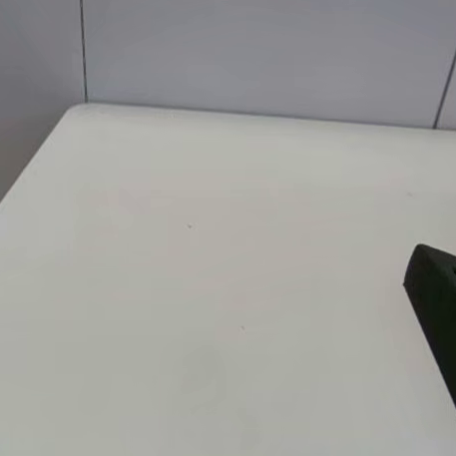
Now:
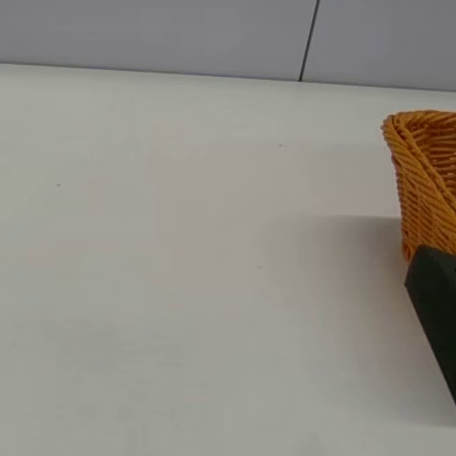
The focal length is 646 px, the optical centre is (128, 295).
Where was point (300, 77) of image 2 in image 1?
[435, 124]
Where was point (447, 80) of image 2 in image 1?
out of view
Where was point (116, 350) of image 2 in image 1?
[237, 389]
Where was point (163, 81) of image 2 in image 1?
[293, 127]
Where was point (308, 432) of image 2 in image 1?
out of view
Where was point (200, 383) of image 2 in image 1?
[315, 427]
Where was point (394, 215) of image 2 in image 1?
out of view
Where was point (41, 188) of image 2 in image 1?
[173, 229]
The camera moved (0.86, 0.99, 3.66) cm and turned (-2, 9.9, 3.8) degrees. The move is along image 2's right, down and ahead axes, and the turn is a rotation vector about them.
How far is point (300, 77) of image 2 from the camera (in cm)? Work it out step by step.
Same point in image 1: (435, 124)
Lens distortion: small
Without the rotation = (435, 124) rotated by (2, -9.9, -3.8) degrees = (298, 96)
Parallax in y = 96 - 77 = 19 px
Pixels from centre = 96 - 295 = -199 px
Depth = (focal length * move down - pixels from centre * move ahead) / parallax = (646 * 0.99 - (-199) * 3.66) / 19 = (639.54 - (-728.34)) / 19 = 1367.88 / 19 = 72.0 cm
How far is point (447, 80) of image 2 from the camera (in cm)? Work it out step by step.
Same point in image 1: out of view, so can't triangulate
Depth by eye: about 73.3 cm
